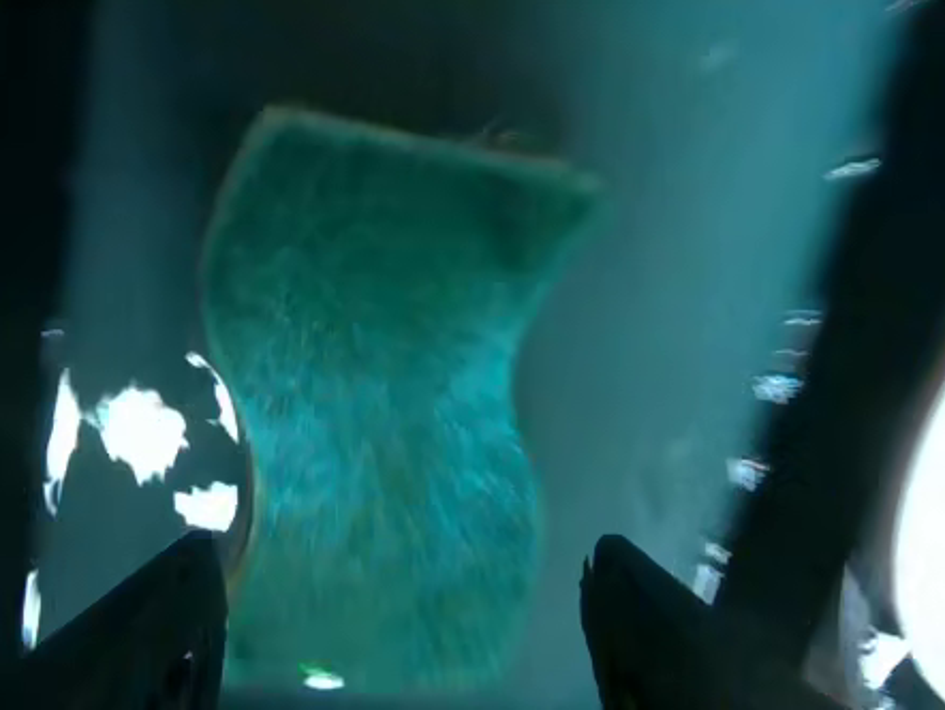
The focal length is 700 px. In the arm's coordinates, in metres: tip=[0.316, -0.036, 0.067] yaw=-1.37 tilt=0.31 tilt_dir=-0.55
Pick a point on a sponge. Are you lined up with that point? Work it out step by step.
Sponge: pixel (381, 411)
Spot straight below the gripper: (353, 446)
Gap right in the image: about 0.006 m
Gap up in the image: about 0.007 m
Image right, in the arm's axes = (cos(yaw), sin(yaw)) = (cos(-1.37), sin(-1.37)) = (0.199, -0.980)
Image up, in the arm's axes = (-sin(yaw), cos(yaw)) = (0.980, 0.199)
Move = gap right * image right + gap up * image up = 0.006 * (0.199, -0.980) + 0.007 * (0.980, 0.199) = (0.008, -0.004) m
Target = tip + move = (0.316, -0.036) + (0.008, -0.004) = (0.324, -0.040) m
Distance to move = sqrt(0.008^2 + (-0.004)^2) = 0.009 m
Lined up (within 0.02 m)? 0.009 < 0.02, so yes
